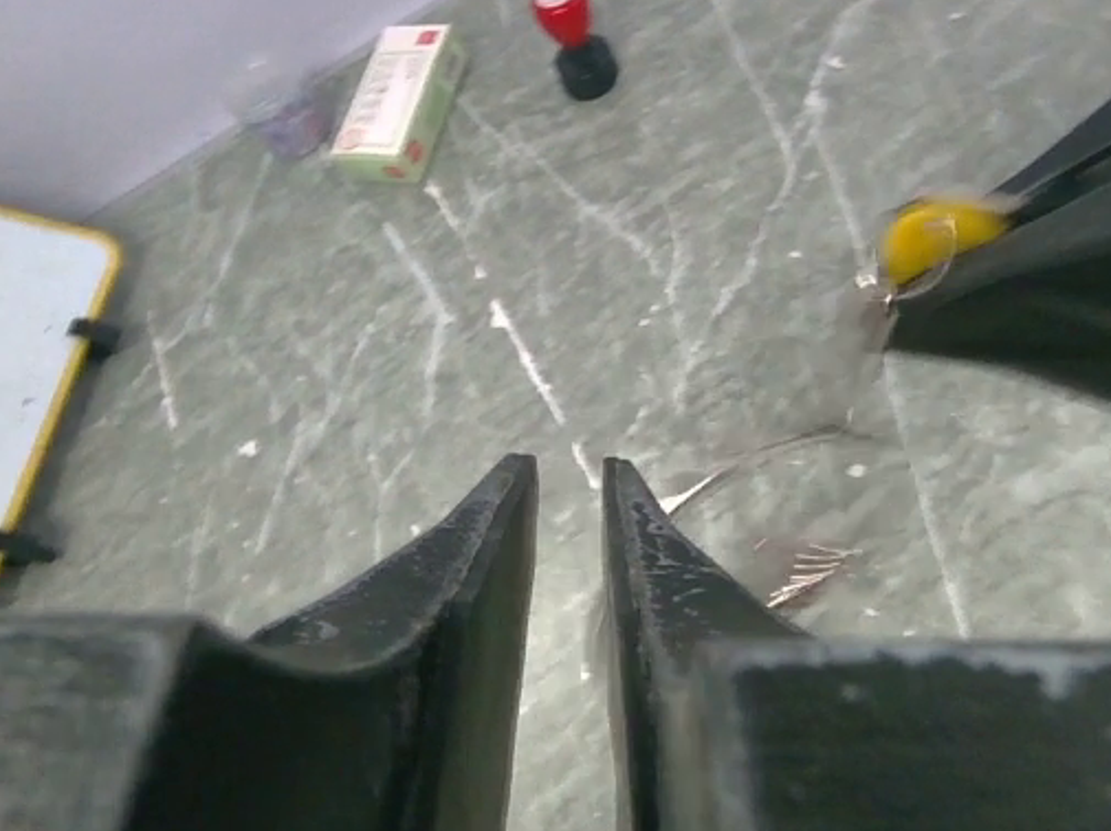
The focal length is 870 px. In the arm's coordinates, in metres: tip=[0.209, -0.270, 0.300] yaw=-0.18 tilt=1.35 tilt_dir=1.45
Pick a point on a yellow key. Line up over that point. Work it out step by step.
Yellow key: at (938, 238)
Going straight down, the gripper lands at: (768, 687)
Gap right in the image ≈ 0.061 m
Gap up in the image ≈ 0.045 m
Image right, in the arm's axes = (cos(yaw), sin(yaw)) = (cos(-0.18), sin(-0.18)) = (0.984, -0.179)
Image up, in the arm's axes = (-sin(yaw), cos(yaw)) = (0.179, 0.984)
Move = gap right × image right + gap up × image up = 0.061 × (0.984, -0.179) + 0.045 × (0.179, 0.984) = (0.068, 0.033) m
New position = tip + move = (0.209, -0.270) + (0.068, 0.033) = (0.277, -0.237) m
Distance to move = √(0.068² + 0.033²) = 0.076 m
Lined up before moving (within 0.02 m)? 0.076 ≥ 0.02, so no
